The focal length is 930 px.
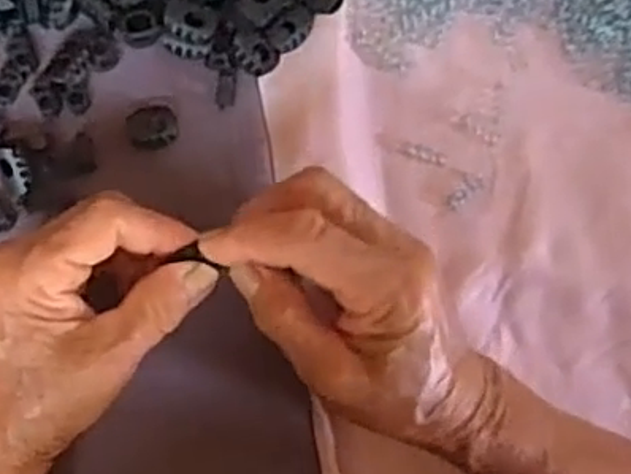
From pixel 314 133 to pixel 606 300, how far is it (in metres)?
0.150

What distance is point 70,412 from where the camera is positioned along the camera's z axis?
33.0cm

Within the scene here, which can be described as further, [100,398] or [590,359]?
[590,359]

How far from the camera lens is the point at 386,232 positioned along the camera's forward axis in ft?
1.126

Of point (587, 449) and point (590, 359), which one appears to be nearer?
point (587, 449)

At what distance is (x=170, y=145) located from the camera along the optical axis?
396 mm

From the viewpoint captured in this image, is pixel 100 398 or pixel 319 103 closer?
pixel 100 398

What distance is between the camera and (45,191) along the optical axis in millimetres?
387

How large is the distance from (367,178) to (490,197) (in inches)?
2.23

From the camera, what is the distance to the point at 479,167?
0.415 meters

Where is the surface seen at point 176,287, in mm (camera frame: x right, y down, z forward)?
(-51, 19, 339)

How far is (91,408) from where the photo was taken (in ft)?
1.092

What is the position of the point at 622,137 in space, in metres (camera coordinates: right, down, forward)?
(0.135, -0.044, 0.423)

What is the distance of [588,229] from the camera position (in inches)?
16.58

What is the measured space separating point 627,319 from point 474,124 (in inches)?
4.36

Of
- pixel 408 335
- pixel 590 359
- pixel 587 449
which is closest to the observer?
pixel 408 335

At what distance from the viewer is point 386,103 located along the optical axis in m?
0.407

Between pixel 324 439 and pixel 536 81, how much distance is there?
7.16 inches

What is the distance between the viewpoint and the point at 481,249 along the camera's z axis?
0.416 metres

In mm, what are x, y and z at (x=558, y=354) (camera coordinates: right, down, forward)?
(109, 53, 421)

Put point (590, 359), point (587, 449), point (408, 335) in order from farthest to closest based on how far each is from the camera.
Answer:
point (590, 359)
point (587, 449)
point (408, 335)

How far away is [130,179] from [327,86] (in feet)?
0.305

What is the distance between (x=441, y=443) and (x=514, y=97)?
15.6cm
